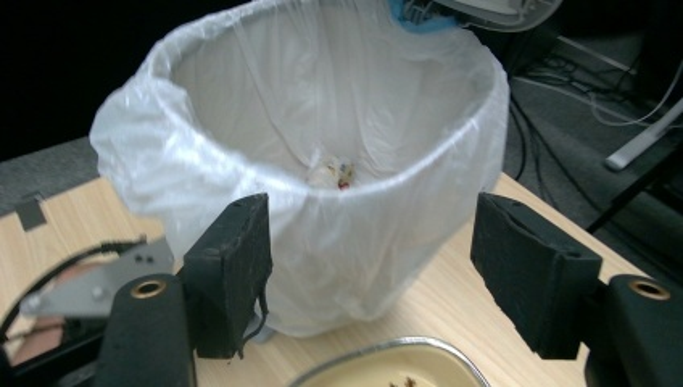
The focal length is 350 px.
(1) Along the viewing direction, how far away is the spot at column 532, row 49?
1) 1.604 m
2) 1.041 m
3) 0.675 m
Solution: 1)
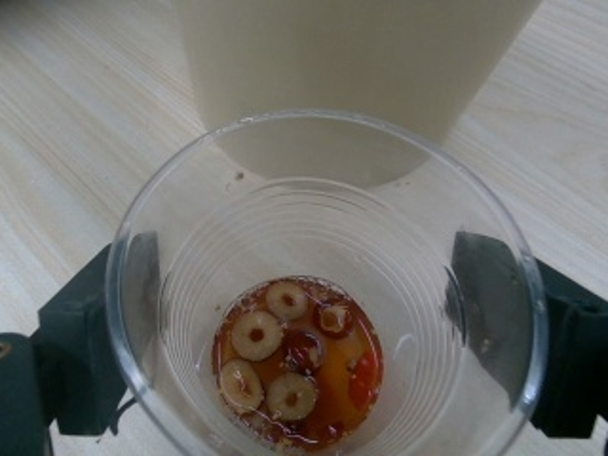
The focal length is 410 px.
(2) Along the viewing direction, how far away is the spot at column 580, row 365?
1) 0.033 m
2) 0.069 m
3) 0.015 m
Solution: 2)
